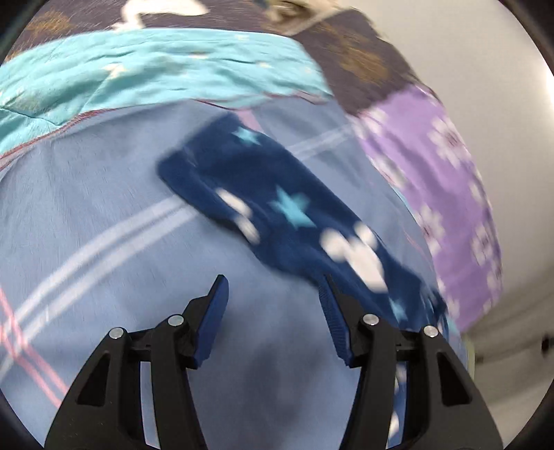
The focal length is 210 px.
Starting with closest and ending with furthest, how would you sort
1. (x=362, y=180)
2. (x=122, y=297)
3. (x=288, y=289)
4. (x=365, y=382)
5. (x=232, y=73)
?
(x=365, y=382) < (x=122, y=297) < (x=288, y=289) < (x=232, y=73) < (x=362, y=180)

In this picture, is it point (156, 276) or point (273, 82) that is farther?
point (273, 82)

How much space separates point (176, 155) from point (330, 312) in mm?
150

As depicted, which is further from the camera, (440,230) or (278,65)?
(440,230)

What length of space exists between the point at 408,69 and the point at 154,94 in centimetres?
108.5

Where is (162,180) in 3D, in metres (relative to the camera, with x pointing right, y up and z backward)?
(-0.082, 0.033, -0.140)

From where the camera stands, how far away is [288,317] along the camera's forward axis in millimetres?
150

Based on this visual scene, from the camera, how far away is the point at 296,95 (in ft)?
1.094

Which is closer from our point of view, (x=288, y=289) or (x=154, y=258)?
(x=154, y=258)

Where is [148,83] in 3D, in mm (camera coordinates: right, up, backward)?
(-127, 141, -150)

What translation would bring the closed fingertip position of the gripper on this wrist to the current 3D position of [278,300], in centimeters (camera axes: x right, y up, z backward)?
(0.3, -2.2, -2.5)

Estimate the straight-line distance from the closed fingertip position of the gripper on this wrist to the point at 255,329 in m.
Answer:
0.039

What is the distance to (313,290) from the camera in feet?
0.570

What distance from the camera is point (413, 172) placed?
29.61 inches

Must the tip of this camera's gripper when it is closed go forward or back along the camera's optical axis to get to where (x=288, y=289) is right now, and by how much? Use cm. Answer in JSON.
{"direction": "forward", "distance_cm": 3.5}

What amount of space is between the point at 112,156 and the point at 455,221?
46.67 inches

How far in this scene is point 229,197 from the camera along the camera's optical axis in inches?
6.52

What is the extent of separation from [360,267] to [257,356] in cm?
13.5

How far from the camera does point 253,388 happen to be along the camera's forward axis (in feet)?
0.359

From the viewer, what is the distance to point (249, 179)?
0.186 m

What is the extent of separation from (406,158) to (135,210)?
0.942m

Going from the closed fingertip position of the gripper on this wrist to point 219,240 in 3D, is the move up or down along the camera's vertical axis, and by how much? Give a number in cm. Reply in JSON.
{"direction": "up", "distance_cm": 2.4}

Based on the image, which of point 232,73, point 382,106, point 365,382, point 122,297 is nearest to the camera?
point 365,382

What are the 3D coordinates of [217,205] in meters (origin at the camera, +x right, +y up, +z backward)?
(-0.043, 0.015, -0.156)

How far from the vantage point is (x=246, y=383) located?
4.30 inches

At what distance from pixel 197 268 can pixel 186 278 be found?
0.011 m

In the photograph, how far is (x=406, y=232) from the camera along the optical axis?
0.558 meters
